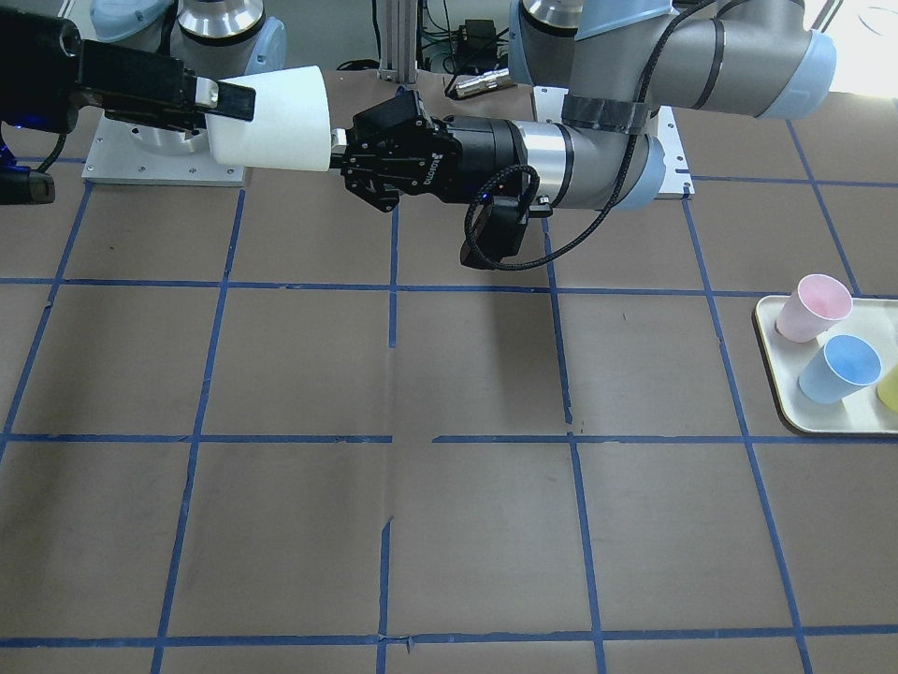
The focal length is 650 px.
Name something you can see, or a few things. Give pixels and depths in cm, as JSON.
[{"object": "silver cylinder connector", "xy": [492, 80], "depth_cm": 118.0}, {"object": "aluminium frame post", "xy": [398, 19], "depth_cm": 109.2}, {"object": "cream plastic tray", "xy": [862, 376], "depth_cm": 87.1}, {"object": "pink plastic cup", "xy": [818, 301], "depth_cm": 93.8}]
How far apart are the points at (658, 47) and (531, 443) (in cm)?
49.6
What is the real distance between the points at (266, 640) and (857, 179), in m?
1.175
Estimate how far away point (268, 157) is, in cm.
48.5
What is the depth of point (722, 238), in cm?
104.1
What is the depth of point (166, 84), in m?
0.405
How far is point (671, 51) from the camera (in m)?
0.548
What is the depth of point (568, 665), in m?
0.728
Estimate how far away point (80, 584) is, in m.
0.747
